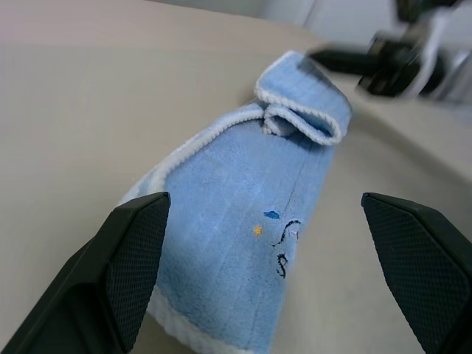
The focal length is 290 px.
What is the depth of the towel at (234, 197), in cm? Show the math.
Actual size ~ 10.4 cm
Edge pixels: (152, 169), (306, 223)
Apparent size = sqrt((306 - 152)**2 + (223 - 169)**2) = 163 px
Depth = focal length * actual size / apparent size = 290 * 10.4 / 163 = 18.5 cm
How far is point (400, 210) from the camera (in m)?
0.081
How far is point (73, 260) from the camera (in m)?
0.064
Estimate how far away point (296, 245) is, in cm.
19.0
